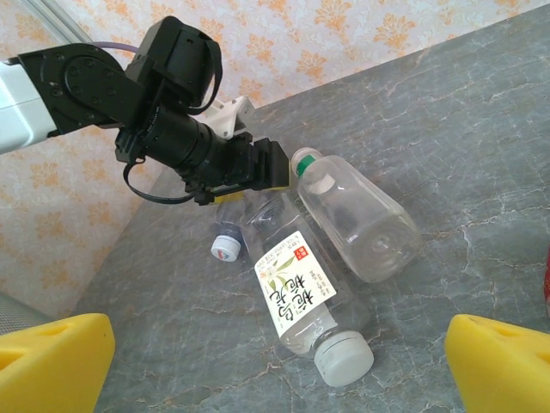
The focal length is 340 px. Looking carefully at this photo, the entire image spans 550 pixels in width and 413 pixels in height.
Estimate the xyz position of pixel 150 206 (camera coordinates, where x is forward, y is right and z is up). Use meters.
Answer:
(0.663, -0.253, -0.005)

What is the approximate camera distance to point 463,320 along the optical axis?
3.39 inches

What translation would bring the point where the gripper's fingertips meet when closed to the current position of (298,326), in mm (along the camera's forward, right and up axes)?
(161, 15, -58)

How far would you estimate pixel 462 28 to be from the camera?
1.495ft

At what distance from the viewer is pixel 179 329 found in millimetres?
397

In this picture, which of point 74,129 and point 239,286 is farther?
point 239,286

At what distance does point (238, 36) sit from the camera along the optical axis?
0.58 metres

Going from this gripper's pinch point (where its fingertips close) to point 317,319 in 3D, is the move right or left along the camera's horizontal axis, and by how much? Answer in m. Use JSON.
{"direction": "right", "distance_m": 0.029}

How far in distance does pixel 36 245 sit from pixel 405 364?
25.83 inches

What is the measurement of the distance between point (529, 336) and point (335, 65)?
1.817 ft

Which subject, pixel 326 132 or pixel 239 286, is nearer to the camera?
pixel 239 286

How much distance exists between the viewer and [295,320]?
259 millimetres

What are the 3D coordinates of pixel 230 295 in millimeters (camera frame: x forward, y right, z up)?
(385, -55, -105)

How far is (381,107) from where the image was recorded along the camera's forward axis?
0.45 m

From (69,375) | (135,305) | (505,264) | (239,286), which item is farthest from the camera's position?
(135,305)

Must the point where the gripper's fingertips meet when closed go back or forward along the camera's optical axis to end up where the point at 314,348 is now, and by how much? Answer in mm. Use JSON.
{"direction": "forward", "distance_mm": 155}

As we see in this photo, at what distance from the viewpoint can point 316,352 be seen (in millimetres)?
242

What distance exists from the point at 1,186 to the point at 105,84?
0.48 metres

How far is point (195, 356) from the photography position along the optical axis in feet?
1.17

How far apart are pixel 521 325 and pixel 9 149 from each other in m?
0.37

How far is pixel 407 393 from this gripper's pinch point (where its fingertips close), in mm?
189

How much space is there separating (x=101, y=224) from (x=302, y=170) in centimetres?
52.7

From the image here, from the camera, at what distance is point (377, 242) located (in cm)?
25.0

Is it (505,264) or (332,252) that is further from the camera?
(332,252)

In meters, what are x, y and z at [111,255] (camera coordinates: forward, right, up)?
(0.623, -0.312, -0.096)

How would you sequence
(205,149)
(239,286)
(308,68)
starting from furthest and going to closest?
(308,68) > (239,286) > (205,149)

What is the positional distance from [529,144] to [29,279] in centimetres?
76.4
